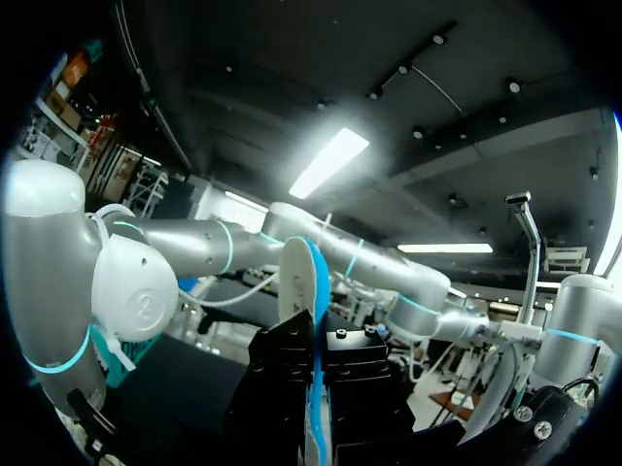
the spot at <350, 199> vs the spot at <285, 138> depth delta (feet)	3
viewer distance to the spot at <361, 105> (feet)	6
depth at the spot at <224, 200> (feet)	15
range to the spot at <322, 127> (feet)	8
